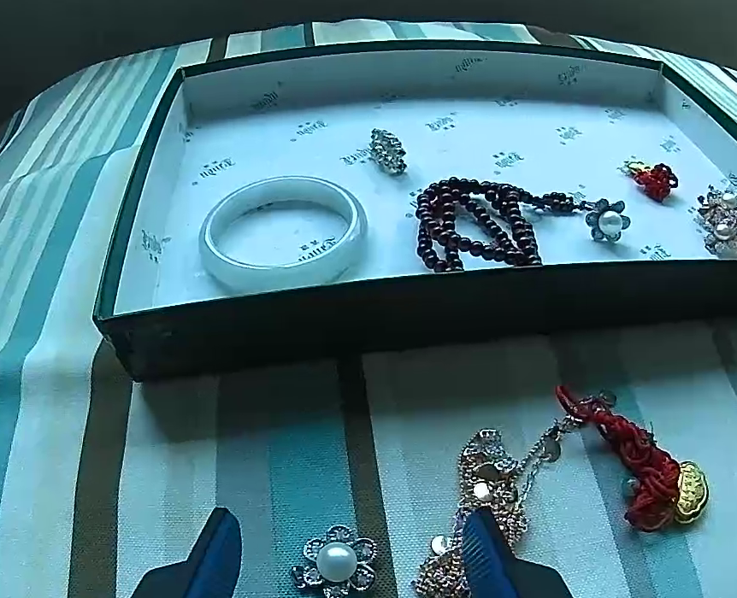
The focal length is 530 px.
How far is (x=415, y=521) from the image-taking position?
0.457 feet

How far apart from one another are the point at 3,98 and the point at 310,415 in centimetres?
82.9

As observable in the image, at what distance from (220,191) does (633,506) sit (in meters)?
0.221

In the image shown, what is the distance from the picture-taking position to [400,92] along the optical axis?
31.8 cm

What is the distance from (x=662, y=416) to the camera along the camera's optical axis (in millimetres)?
161

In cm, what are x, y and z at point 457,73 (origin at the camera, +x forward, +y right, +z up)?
(31.7, 5.7, 14.9)

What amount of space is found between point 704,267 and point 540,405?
0.083m

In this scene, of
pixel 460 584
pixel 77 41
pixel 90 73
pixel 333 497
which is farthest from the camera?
pixel 77 41

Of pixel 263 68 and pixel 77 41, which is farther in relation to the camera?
pixel 77 41

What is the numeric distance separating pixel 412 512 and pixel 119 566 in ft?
0.295

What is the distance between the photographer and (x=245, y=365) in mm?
174

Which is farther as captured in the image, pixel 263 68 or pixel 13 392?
pixel 263 68

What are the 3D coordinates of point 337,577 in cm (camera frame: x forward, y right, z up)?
(12.4, -0.8, -7.3)

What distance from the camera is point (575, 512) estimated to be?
0.139 meters

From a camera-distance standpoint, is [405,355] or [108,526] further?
[405,355]

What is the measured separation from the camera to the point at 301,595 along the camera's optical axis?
125mm

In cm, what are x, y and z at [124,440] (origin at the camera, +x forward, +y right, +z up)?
(15.8, -8.2, -4.5)

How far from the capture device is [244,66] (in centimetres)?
29.5

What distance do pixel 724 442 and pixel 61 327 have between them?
0.864 ft

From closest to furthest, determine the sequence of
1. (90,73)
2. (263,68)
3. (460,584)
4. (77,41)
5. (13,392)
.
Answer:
(460,584) < (13,392) < (263,68) < (90,73) < (77,41)

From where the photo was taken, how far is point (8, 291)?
211 mm

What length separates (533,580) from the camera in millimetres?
82

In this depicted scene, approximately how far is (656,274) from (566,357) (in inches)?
1.77
